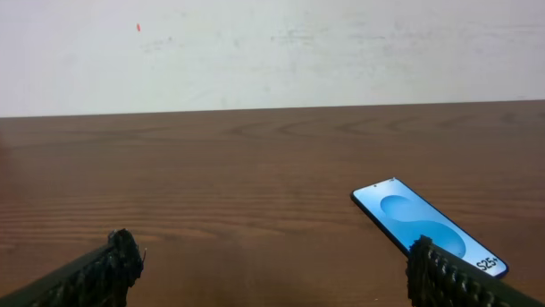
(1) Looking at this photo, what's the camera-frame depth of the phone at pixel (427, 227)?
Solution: 0.312 m
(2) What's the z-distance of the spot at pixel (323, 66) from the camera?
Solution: 0.568 m
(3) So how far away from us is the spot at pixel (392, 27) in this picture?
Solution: 0.538 m
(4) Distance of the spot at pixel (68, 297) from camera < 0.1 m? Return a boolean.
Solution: true
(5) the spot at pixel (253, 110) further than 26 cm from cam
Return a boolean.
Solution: true
